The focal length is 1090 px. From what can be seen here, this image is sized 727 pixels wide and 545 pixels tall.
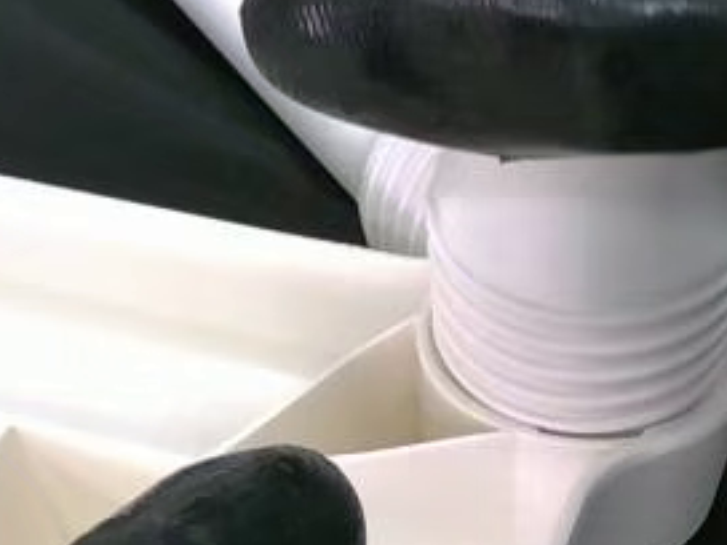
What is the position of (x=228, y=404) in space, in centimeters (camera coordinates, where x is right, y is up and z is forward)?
(-2.2, -2.2, 18.8)

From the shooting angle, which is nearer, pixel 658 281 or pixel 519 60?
pixel 519 60

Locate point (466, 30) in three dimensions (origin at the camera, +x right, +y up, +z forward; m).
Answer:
(0.008, 0.019, 0.089)

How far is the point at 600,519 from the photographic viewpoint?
0.150 meters

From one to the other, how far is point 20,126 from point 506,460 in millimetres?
155

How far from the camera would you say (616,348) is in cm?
13.8

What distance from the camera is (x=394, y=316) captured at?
7.29 inches

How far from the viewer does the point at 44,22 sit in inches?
11.43

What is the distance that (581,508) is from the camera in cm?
14.3

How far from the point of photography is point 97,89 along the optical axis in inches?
10.56

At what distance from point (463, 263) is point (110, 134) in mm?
131

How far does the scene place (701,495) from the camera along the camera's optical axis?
0.161 metres

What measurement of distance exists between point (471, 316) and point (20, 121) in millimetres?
147

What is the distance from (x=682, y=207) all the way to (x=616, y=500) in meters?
0.045

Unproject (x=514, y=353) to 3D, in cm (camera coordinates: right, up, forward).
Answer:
(2.0, -1.1, 14.4)

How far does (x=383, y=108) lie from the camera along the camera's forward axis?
0.097 m

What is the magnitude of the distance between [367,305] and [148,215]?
0.141 feet

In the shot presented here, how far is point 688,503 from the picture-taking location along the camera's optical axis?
159mm

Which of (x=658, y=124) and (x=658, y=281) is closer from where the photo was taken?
(x=658, y=124)
